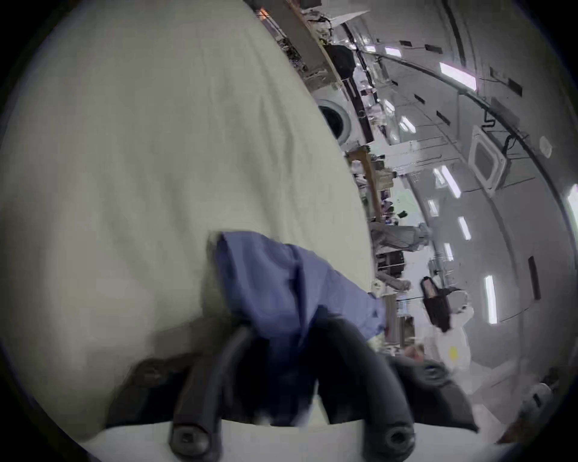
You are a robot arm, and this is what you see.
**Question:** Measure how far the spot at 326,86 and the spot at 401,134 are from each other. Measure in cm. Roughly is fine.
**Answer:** 726 cm or so.

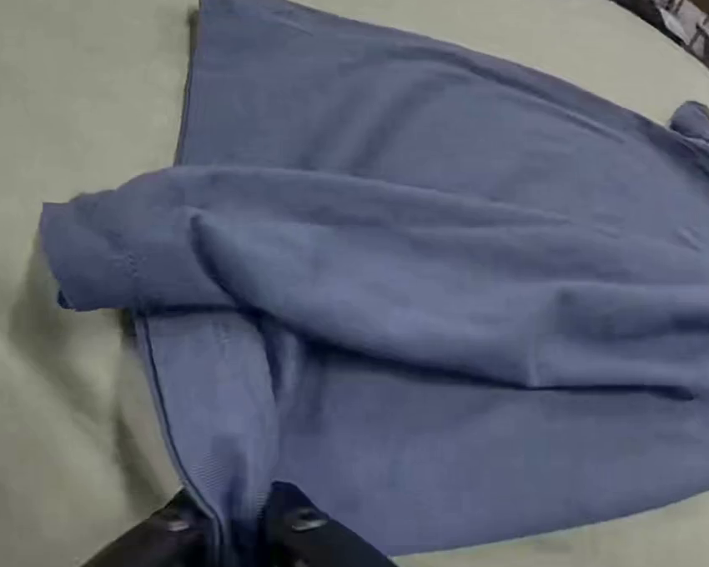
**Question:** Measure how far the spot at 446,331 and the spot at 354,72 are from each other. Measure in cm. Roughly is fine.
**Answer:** 16 cm or so.

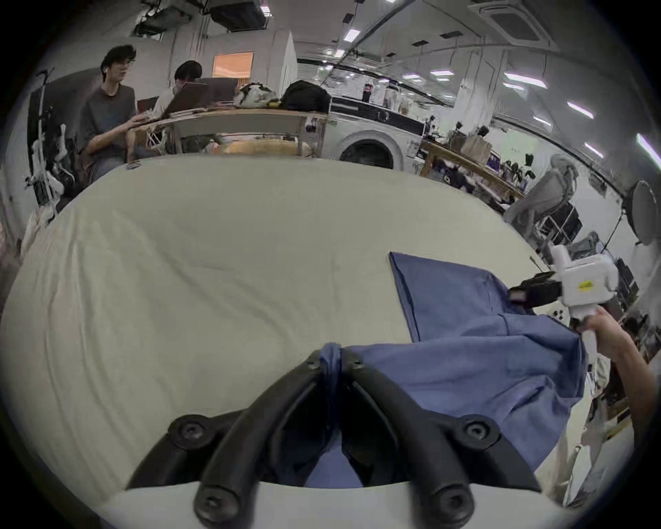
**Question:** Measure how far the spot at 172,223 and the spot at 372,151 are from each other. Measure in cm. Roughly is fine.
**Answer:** 110 cm or so.

